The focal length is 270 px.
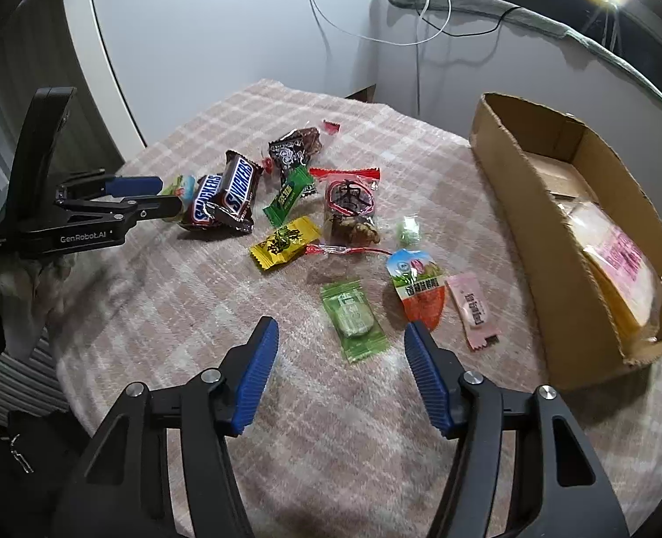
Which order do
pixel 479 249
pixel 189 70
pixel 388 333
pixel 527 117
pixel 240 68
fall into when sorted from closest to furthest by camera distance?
pixel 388 333
pixel 479 249
pixel 527 117
pixel 189 70
pixel 240 68

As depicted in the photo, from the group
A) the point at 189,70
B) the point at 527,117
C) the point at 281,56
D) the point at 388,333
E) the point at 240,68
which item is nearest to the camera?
the point at 388,333

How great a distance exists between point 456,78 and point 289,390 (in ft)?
2.291

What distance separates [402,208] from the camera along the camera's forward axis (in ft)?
0.636

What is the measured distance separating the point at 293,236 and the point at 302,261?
17 millimetres

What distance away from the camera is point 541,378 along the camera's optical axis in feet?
0.383

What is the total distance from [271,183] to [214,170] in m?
0.071

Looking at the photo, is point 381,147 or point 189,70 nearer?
point 381,147

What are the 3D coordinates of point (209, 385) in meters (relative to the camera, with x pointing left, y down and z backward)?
(0.037, 0.036, -0.071)

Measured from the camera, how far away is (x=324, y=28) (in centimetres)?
39.4

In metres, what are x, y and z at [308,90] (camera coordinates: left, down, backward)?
(0.051, -0.379, -0.487)

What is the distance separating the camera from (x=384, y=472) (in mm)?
103

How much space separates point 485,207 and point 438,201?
1.63 inches

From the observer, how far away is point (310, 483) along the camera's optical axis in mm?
102

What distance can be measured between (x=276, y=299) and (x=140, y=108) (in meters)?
0.351

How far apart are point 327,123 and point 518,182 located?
0.157 m

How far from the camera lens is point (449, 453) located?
4.09 inches

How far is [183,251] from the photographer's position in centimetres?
18.4

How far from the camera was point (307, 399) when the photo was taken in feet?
0.417

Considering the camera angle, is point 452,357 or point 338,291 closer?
point 452,357

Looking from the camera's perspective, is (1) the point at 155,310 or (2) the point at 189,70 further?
(2) the point at 189,70

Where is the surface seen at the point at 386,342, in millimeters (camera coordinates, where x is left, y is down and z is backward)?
(-30, 40, -142)

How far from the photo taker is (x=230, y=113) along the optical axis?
0.308 metres
